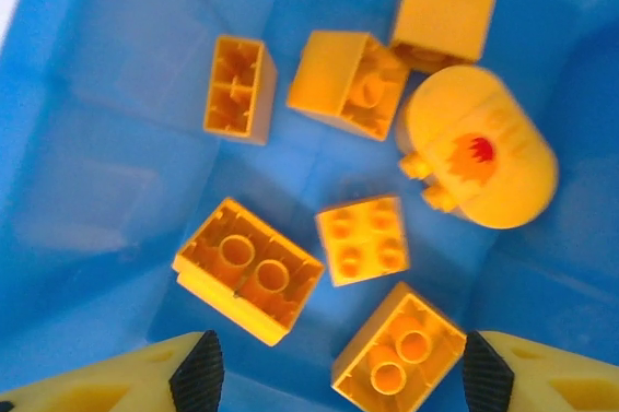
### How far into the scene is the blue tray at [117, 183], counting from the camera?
4.3 in, roughly.

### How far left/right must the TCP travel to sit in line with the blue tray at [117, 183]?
Roughly 2.3 in to the left for the blue tray at [117, 183].

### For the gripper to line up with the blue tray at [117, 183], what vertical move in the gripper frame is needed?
You need 1.1 in up.

